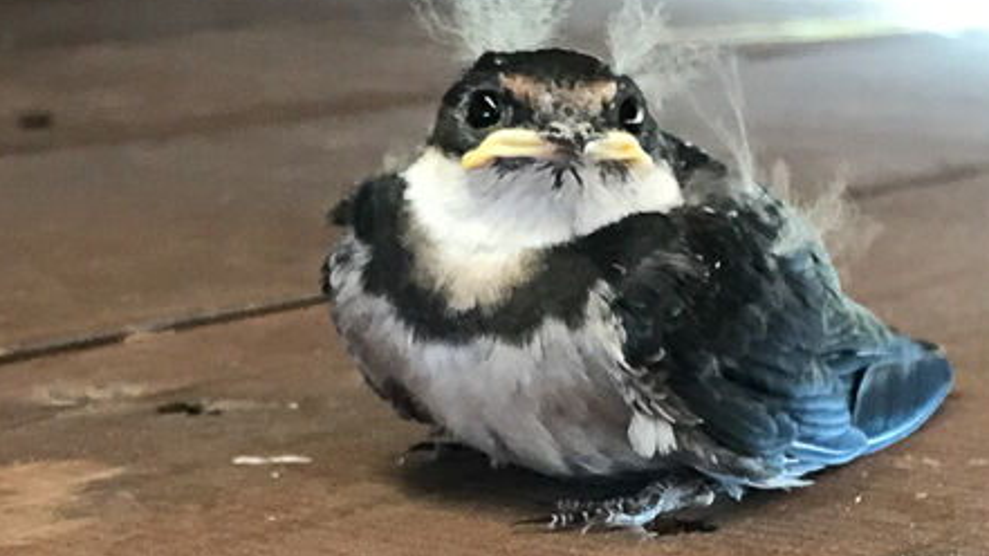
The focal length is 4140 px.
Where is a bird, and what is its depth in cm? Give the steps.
Location: (613, 301)
Opposite edges: (355, 187), (907, 436)
Span in the image = sqrt((907 - 355)**2 + (436 - 187)**2) = 606 px
Actual span ~ 8.3 cm
Distance from the camera = focal length * actual span / span in the image = 4140 * 8.3 / 606 = 56.7 cm
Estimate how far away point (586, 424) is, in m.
0.561
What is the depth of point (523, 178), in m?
0.569
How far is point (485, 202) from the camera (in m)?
0.572
